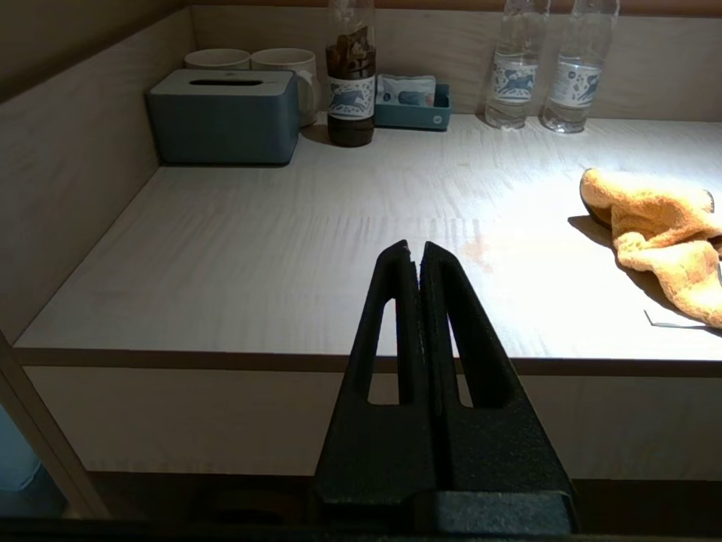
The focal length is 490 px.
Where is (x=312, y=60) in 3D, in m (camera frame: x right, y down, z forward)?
(-0.067, -0.292, 0.685)

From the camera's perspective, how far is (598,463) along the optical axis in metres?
0.44

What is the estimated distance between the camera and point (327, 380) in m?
0.38

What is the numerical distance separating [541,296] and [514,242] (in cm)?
8.4

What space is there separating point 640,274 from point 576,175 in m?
0.20

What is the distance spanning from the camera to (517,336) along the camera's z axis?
1.252 feet

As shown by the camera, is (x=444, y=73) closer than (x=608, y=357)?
No

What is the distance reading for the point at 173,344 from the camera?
14.83 inches

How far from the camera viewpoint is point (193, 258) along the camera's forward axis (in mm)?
466

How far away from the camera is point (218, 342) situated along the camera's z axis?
14.94 inches

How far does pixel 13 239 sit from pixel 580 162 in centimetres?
62.9

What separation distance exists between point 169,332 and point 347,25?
419mm

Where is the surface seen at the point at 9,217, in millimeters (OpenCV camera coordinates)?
(-261, -40, 368)

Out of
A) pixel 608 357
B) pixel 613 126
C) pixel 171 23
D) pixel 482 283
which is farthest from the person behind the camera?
pixel 613 126

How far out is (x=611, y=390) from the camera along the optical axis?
378mm

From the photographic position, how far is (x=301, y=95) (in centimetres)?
67.2

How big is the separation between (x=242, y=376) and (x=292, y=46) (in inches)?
21.22

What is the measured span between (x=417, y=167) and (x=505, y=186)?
0.370ft

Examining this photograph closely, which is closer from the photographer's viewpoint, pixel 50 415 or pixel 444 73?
pixel 50 415

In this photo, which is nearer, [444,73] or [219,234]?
[219,234]

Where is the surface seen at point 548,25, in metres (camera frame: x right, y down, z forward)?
(0.269, -0.350, 0.694)

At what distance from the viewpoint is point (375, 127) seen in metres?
0.73

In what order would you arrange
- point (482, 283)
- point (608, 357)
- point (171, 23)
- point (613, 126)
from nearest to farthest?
1. point (608, 357)
2. point (482, 283)
3. point (171, 23)
4. point (613, 126)
